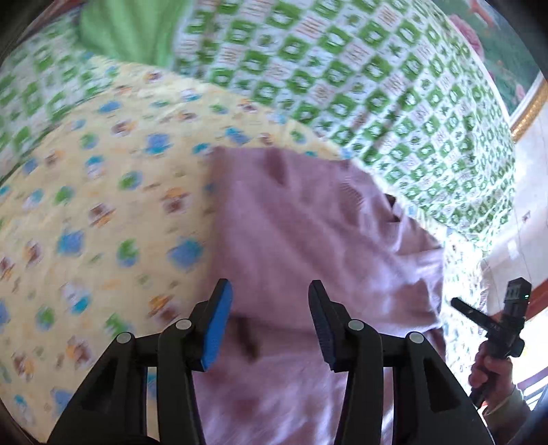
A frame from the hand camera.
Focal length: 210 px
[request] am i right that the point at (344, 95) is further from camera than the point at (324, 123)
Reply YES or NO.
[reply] NO
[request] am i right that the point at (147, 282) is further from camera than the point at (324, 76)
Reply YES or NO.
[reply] NO
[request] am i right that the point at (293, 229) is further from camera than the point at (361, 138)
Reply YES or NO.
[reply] NO
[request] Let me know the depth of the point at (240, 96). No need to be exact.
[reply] 303 mm
